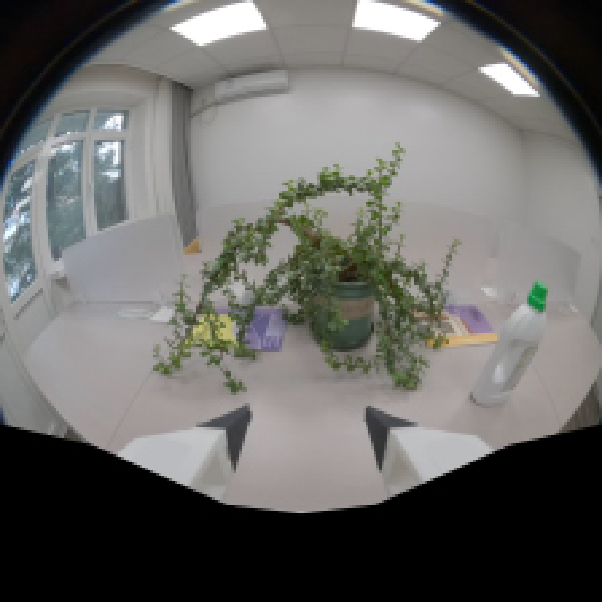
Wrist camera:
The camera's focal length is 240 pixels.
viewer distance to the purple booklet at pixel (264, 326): 60.8 cm
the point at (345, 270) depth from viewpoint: 47.4 cm
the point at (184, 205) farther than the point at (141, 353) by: 147.6 cm
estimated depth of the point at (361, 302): 44.5 cm
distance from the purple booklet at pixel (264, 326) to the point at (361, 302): 27.4 cm
